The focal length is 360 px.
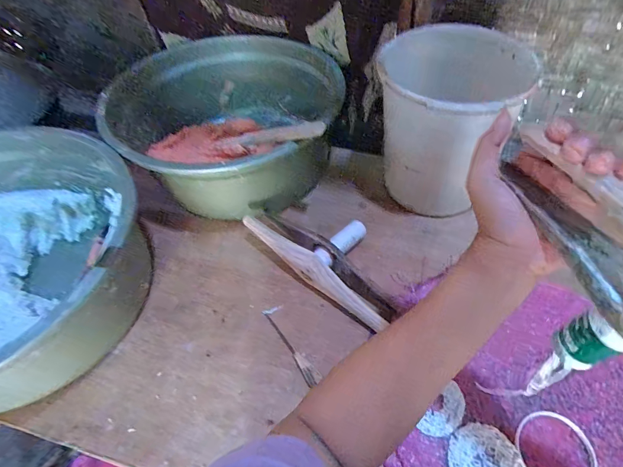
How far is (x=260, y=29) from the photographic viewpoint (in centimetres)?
78.7

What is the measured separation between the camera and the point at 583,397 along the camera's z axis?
43.4 cm

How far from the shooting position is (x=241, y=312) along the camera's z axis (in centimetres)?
57.7

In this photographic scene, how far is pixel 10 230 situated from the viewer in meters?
0.662

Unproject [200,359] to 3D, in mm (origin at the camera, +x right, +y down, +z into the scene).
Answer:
(-155, 181, 538)

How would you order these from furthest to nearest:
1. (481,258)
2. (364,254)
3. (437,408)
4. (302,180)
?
1. (302,180)
2. (364,254)
3. (437,408)
4. (481,258)

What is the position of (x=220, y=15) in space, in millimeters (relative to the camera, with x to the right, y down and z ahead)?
(-183, -456, 776)

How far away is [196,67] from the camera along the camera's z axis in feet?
2.754

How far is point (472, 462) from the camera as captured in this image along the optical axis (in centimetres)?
40.8

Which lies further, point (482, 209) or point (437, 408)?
point (437, 408)

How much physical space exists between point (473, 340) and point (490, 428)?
0.238m

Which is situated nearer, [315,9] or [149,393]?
[149,393]

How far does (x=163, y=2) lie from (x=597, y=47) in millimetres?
848

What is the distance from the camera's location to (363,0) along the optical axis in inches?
24.34

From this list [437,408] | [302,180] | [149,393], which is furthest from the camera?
[302,180]

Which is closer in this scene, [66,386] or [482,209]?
[482,209]

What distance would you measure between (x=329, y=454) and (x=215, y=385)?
271 millimetres

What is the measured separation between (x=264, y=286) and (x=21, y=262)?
1.259 ft

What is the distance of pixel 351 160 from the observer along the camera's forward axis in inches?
29.97

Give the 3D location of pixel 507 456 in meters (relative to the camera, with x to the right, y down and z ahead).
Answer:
(0.236, 0.267, 0.406)

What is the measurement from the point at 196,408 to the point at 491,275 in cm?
42.2

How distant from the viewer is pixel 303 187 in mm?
745
